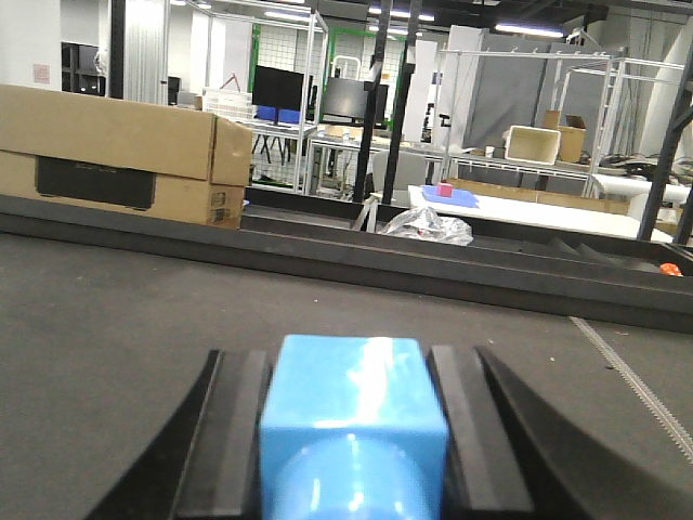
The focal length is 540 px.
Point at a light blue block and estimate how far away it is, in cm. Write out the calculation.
Pixel: (352, 406)
Edges: (260, 427), (447, 427)
Span in the image = 447 - 260 = 187 px
Real span ≈ 2.9 cm
Distance = focal length · real span / span in the image = 540 · 2.9 / 187 = 8.4 cm
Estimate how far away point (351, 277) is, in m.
1.04
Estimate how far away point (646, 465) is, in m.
0.61
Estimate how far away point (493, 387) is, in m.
0.10
